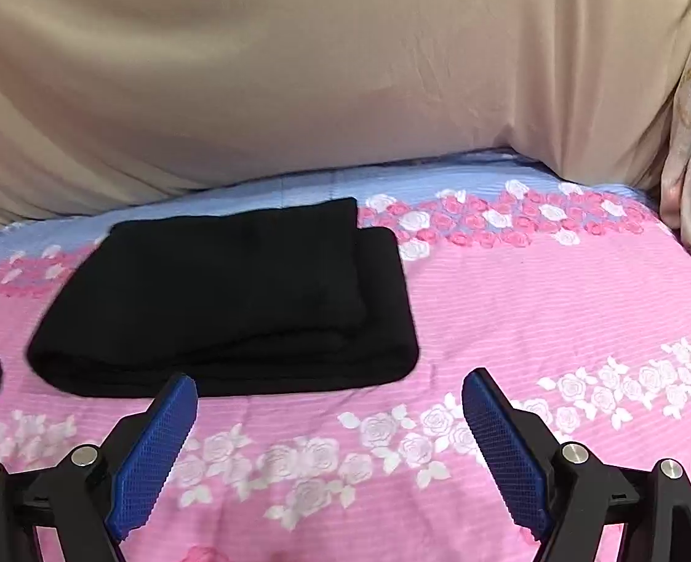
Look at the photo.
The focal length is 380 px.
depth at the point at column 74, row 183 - 46.3 centimeters.
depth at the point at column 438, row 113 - 42.7 centimeters.
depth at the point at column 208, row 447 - 22.0 centimeters.
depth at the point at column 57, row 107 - 35.2 centimeters.
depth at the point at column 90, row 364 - 23.2 centimeters.
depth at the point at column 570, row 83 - 38.8 centimeters.
